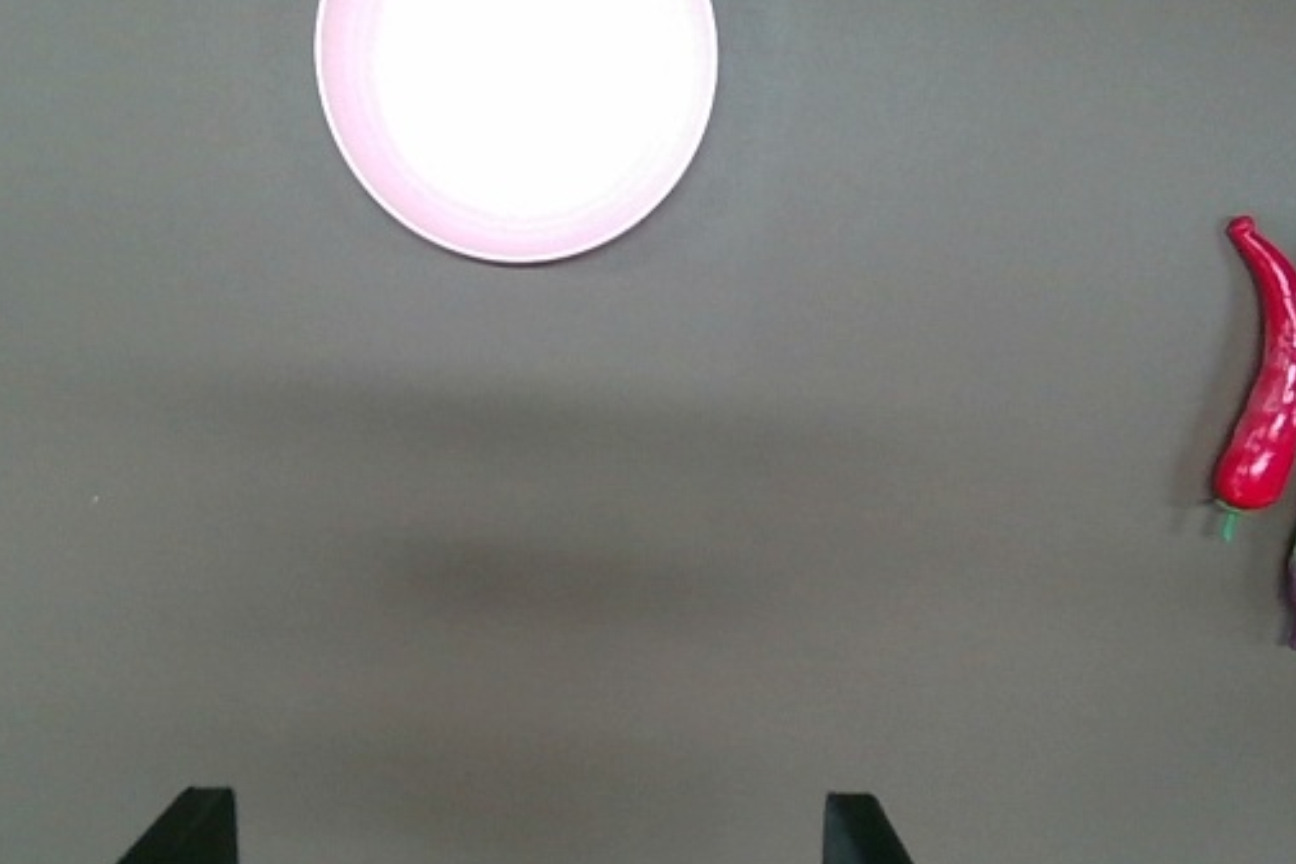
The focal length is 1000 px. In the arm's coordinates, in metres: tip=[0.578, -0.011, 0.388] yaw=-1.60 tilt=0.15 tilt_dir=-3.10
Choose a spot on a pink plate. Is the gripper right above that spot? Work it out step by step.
Pink plate: pixel (518, 19)
Where the gripper would land: (569, 377)
Gap right in the picture ~ -0.021 m
Gap up in the picture ~ 0.184 m
Picture right, in the arm's axes = (cos(yaw), sin(yaw)) = (cos(-1.60), sin(-1.60)) = (-0.029, -1.000)
Picture up, in the arm's axes = (-sin(yaw), cos(yaw)) = (1.000, -0.029)
Move = gap right * picture right + gap up * picture up = -0.021 * (-0.029, -1.000) + 0.184 * (1.000, -0.029) = (0.185, 0.016) m
Target = tip + move = (0.578, -0.011) + (0.185, 0.016) = (0.763, 0.005) m
Distance to move = sqrt(0.185**2 + 0.016**2) = 0.186 m
Lined up (within 0.02 m)? 0.186 >= 0.02, so no
